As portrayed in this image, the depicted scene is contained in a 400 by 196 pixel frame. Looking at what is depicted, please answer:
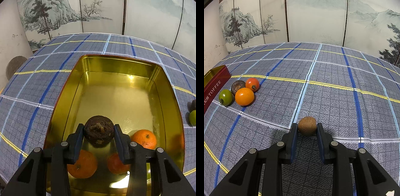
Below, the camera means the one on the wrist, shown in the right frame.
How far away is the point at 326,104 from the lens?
15.3 centimetres

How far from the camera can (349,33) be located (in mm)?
536

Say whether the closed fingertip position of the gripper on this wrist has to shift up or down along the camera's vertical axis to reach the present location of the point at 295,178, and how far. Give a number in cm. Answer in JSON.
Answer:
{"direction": "down", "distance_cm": 5.3}

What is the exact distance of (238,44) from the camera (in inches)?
42.50

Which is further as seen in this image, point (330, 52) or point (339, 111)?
point (330, 52)

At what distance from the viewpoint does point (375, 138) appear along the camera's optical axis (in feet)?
0.327

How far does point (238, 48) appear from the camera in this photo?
3.711ft

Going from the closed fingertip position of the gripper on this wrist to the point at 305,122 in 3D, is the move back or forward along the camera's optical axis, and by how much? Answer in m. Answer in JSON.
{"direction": "back", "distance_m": 0.019}

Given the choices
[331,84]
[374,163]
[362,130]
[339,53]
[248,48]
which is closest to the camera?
[374,163]

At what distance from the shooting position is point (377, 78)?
208 mm

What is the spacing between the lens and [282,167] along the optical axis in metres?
0.089

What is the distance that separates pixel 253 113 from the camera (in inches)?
5.83

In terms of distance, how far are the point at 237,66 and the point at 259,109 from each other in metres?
0.293

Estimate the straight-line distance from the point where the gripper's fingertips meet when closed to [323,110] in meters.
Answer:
0.039

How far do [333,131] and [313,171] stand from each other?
63 millimetres

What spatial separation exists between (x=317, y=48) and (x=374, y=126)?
368 mm

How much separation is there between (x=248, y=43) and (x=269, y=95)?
1417mm

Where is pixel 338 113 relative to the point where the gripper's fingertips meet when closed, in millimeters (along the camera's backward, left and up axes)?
(-13, -51, 18)

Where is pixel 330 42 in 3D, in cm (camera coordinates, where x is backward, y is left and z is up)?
(-65.9, -23.6, 47.9)

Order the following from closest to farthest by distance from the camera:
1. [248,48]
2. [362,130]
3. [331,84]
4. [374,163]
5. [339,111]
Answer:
1. [374,163]
2. [362,130]
3. [339,111]
4. [331,84]
5. [248,48]

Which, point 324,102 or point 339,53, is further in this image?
point 339,53

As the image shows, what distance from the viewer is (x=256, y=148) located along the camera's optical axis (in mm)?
107

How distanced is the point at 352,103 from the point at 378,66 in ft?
0.976

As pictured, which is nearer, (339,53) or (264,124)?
(264,124)

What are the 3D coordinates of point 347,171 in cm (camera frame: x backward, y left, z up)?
(-4.0, -2.8, -4.6)

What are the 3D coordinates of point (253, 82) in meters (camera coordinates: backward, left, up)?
(-0.171, 0.099, 0.032)

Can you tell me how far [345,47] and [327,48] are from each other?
43.5 centimetres
